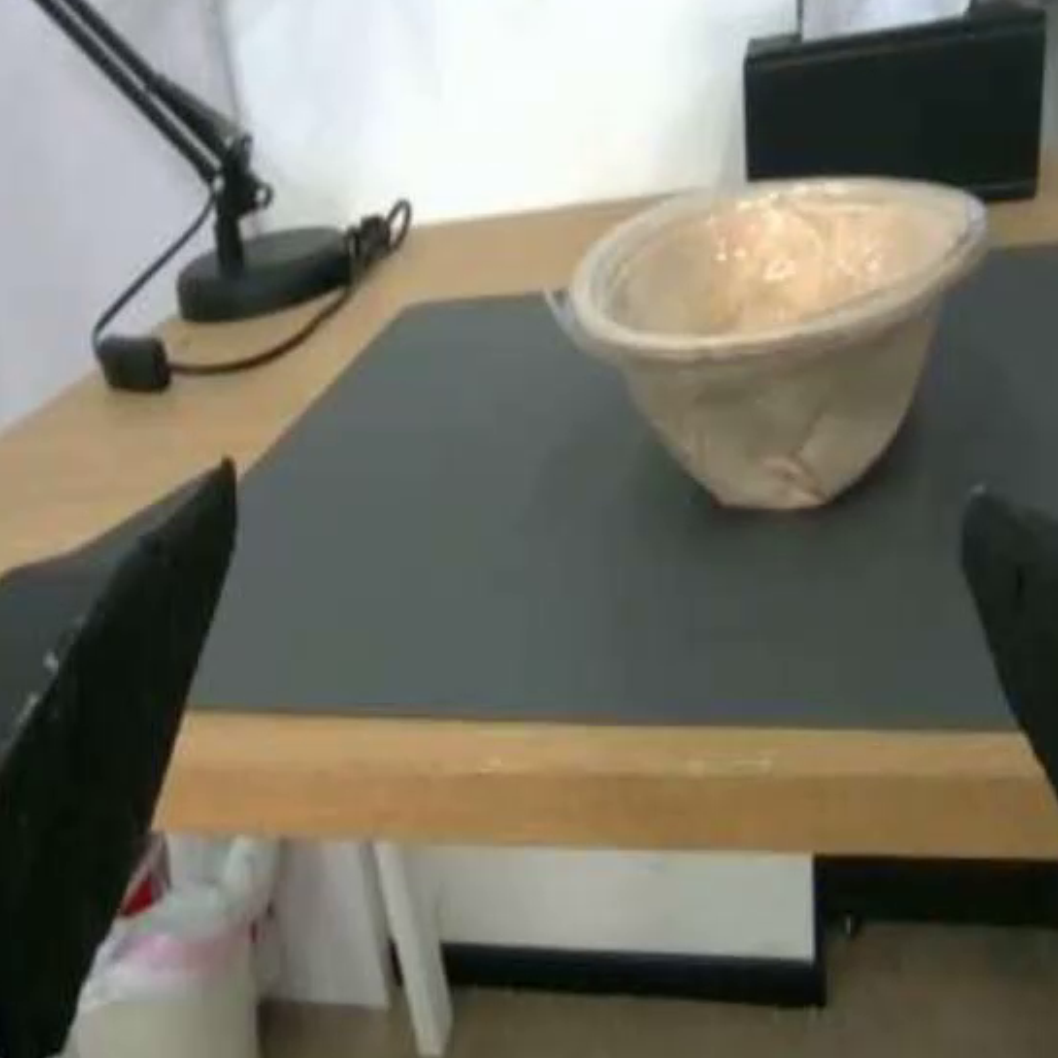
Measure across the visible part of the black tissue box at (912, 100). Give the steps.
True span ≈ 19.4 cm
Opposite edges: (744, 100), (1039, 100)
Span in the image = 1039 − 744 = 295 px
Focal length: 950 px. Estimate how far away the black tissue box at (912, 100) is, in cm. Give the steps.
Distance from the camera = focal length × true span / span in the image = 950 × 19.4 / 295 = 62.5 cm
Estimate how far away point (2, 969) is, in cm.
7.9
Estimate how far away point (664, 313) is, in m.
0.407
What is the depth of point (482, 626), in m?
0.346
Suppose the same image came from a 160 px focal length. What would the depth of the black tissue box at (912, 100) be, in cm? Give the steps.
Distance from the camera = focal length × true span / span in the image = 160 × 19.4 / 295 = 10.5 cm
